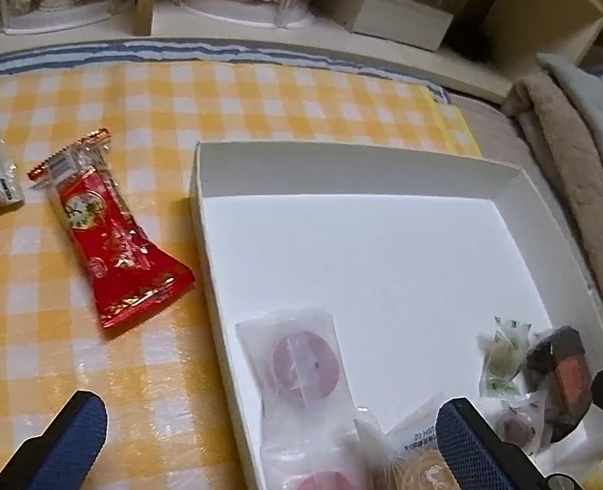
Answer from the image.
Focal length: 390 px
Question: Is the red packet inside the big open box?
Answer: No, it's outside the box.

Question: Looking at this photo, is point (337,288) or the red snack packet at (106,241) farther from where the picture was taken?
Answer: point (337,288)

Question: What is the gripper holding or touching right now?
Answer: Nothing that can be seen.

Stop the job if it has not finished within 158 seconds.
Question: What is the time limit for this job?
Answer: The time limit is 158 seconds.

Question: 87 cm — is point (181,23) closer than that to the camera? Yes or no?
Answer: yes

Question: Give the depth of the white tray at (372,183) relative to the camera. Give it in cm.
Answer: 29.8 cm

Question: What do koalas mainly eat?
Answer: Eucalyptus leaves.

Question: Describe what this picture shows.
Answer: An open white box with some wrapped treats in it sits on a yellow and white checked cloth, with a red packet lying to its left and two gripper fingers at the bottom edge.

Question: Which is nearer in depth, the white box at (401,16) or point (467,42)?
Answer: the white box at (401,16)

